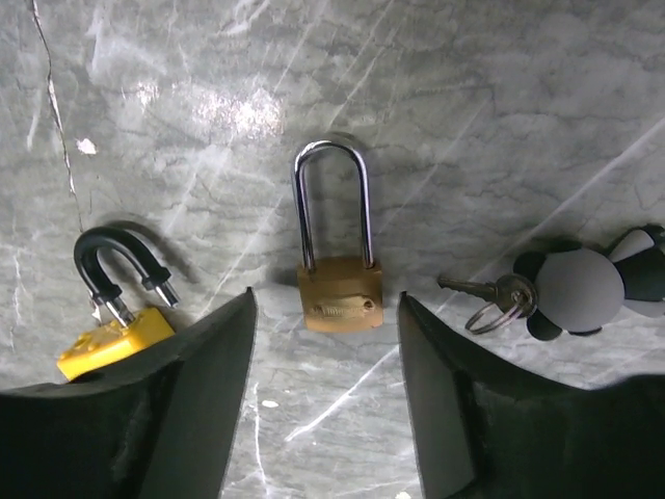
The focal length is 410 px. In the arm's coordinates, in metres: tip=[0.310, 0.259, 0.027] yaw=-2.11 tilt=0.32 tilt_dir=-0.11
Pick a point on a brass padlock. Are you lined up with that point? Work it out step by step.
Brass padlock: at (339, 296)
Going straight down, the gripper lands at: (325, 298)
Gap right in the picture ~ 0.006 m
Gap up in the picture ~ 0.001 m
Picture right, in the arm's axes = (cos(yaw), sin(yaw)) = (cos(-2.11), sin(-2.11)) = (-0.513, -0.858)
Picture up, in the arm's axes = (-sin(yaw), cos(yaw)) = (0.858, -0.513)
Move = gap right * picture right + gap up * picture up = 0.006 * (-0.513, -0.858) + 0.001 * (0.858, -0.513) = (-0.002, -0.006) m
Goal = tip + move = (0.310, 0.259) + (-0.002, -0.006) = (0.308, 0.253) m
Length of the move = sqrt((-0.002)**2 + (-0.006)**2) = 0.006 m
Lined up (within 0.02 m)? 0.006 < 0.02, so yes
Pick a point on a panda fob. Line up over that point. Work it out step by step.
Panda fob: at (582, 291)
Going straight down, the gripper lands at: (325, 298)
Gap right in the picture ~ 0.083 m
Gap up in the picture ~ 0.016 m
Picture right, in the arm's axes = (cos(yaw), sin(yaw)) = (cos(-2.11), sin(-2.11)) = (-0.513, -0.858)
Picture up, in the arm's axes = (-sin(yaw), cos(yaw)) = (0.858, -0.513)
Move = gap right * picture right + gap up * picture up = 0.083 * (-0.513, -0.858) + 0.016 * (0.858, -0.513) = (-0.029, -0.079) m
Goal = tip + move = (0.310, 0.259) + (-0.029, -0.079) = (0.281, 0.180) m
Length of the move = sqrt((-0.029)**2 + (-0.079)**2) = 0.084 m
Already lined up (within 0.02 m)? 0.084 >= 0.02, so no
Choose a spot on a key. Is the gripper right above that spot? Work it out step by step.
Key: at (470, 286)
Going straight down, the gripper lands at: (325, 298)
Gap right in the picture ~ 0.051 m
Gap up in the picture ~ 0.006 m
Picture right, in the arm's axes = (cos(yaw), sin(yaw)) = (cos(-2.11), sin(-2.11)) = (-0.513, -0.858)
Picture up, in the arm's axes = (-sin(yaw), cos(yaw)) = (0.858, -0.513)
Move = gap right * picture right + gap up * picture up = 0.051 * (-0.513, -0.858) + 0.006 * (0.858, -0.513) = (-0.021, -0.047) m
Goal = tip + move = (0.310, 0.259) + (-0.021, -0.047) = (0.289, 0.212) m
Length of the move = sqrt((-0.021)**2 + (-0.047)**2) = 0.051 m
Lined up (within 0.02 m)? 0.051 >= 0.02, so no
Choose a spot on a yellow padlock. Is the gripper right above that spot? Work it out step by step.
Yellow padlock: at (109, 341)
Going straight down, the gripper lands at: (325, 298)
Gap right in the picture ~ -0.087 m
Gap up in the picture ~ -0.023 m
Picture right, in the arm's axes = (cos(yaw), sin(yaw)) = (cos(-2.11), sin(-2.11)) = (-0.513, -0.858)
Picture up, in the arm's axes = (-sin(yaw), cos(yaw)) = (0.858, -0.513)
Move = gap right * picture right + gap up * picture up = -0.087 * (-0.513, -0.858) + (-0.023) * (0.858, -0.513) = (0.025, 0.086) m
Goal = tip + move = (0.310, 0.259) + (0.025, 0.086) = (0.335, 0.345) m
Length of the move = sqrt(0.025**2 + 0.086**2) = 0.090 m
Lined up (within 0.02 m)? 0.090 >= 0.02, so no
